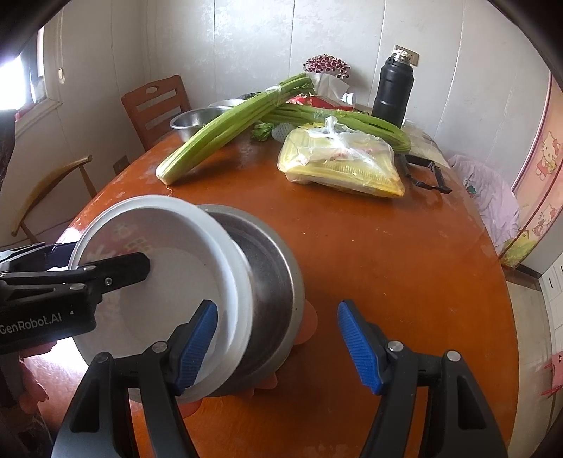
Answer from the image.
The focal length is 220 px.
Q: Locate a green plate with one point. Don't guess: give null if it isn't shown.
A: null
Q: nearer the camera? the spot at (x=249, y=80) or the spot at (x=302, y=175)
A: The spot at (x=302, y=175)
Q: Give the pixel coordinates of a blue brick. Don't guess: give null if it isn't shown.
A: null
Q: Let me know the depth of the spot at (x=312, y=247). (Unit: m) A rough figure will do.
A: 0.27 m
